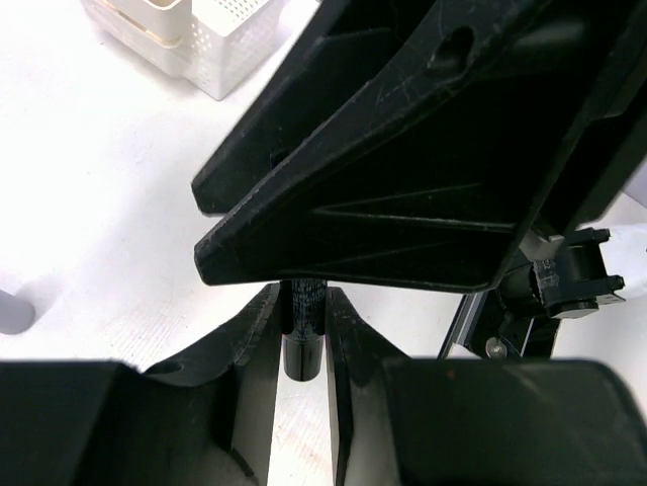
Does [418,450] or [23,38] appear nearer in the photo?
[418,450]

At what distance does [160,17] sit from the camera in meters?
0.348

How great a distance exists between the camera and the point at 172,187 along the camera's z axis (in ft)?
1.402

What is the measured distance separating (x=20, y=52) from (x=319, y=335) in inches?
19.64

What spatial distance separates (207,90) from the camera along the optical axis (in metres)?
0.467

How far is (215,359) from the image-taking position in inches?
3.13

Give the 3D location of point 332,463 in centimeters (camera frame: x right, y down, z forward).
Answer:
(1.2, 20.7, 38.1)

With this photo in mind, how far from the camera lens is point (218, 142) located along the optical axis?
0.461 m

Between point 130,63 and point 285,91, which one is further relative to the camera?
point 130,63

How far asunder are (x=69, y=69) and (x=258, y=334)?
1.584 feet

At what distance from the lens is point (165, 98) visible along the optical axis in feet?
1.505

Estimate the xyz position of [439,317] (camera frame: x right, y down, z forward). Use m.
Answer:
(0.142, 0.081, 0.470)

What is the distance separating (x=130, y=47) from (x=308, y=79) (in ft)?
1.372

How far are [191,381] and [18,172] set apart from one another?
43.7 cm

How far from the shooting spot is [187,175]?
1.433 ft

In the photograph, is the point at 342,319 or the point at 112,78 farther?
the point at 112,78

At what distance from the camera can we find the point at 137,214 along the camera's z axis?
407mm
